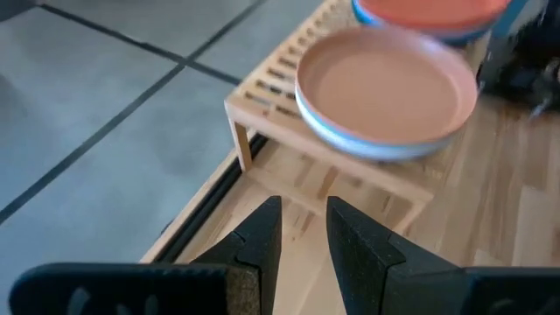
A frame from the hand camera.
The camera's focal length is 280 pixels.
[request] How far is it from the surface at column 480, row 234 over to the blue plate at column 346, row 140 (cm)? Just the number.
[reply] 30.0
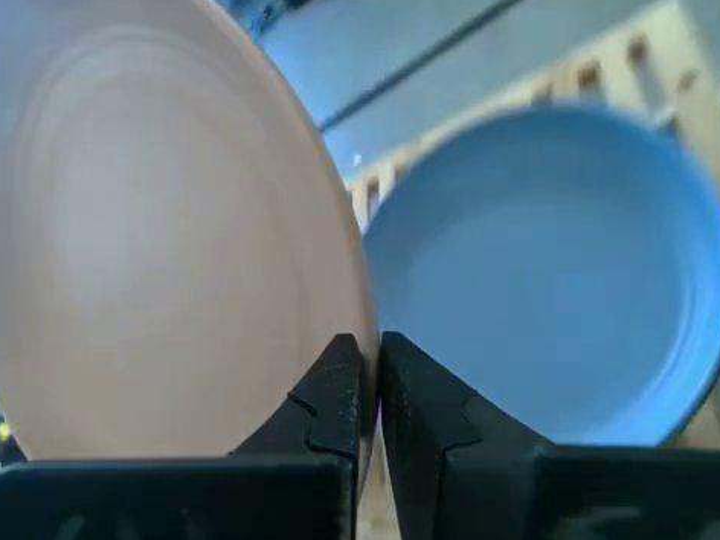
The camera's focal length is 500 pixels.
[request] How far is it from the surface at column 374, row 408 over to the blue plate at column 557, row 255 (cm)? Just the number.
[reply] 19.7
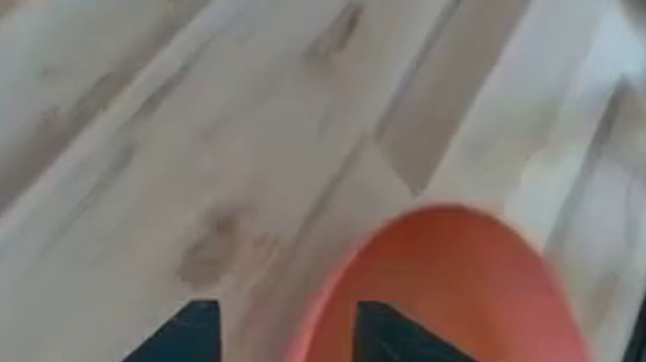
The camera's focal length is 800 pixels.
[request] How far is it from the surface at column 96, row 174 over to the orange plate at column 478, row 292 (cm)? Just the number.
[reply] 19.5
